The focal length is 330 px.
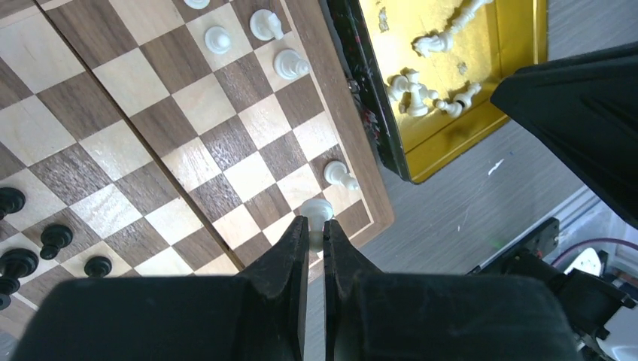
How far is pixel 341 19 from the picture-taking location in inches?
8.75

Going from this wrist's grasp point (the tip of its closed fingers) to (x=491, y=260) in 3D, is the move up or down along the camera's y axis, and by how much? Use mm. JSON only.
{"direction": "down", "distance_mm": 101}

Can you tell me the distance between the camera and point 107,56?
0.179 m

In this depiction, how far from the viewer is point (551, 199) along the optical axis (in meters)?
0.499

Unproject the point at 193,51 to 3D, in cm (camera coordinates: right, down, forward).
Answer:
(-7.6, -8.0, 19.6)

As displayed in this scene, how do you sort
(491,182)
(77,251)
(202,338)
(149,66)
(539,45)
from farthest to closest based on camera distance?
(491,182) → (539,45) → (77,251) → (149,66) → (202,338)

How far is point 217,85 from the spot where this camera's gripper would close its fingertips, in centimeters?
11.9

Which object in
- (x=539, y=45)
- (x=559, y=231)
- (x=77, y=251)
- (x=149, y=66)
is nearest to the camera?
(x=149, y=66)

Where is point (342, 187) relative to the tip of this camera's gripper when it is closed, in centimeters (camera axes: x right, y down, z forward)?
(2.3, -1.3, 13.5)

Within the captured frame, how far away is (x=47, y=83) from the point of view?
6.79 inches

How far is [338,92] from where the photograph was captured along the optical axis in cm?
24.9

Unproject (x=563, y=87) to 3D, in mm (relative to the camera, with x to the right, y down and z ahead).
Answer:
(99, -38, 130)

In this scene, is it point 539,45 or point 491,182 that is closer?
point 539,45

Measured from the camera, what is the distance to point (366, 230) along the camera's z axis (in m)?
0.316

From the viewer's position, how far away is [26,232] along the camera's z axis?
196 mm

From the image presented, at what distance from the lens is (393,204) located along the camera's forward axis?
356mm

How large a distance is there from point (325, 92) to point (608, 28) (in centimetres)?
39.9

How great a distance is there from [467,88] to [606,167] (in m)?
0.222

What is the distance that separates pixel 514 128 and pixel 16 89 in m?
0.459

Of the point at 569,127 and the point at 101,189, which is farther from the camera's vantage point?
the point at 101,189

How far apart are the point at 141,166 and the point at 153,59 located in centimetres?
6.8

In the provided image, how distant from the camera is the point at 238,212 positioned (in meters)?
0.250

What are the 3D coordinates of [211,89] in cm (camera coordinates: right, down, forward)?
(-6.9, -6.0, 20.9)

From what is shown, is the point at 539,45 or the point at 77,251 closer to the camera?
the point at 77,251

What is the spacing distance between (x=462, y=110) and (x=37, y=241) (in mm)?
360

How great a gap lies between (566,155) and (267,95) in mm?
174

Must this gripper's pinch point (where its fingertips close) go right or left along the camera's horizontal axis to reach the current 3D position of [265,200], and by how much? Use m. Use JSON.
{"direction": "left", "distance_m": 0.039}
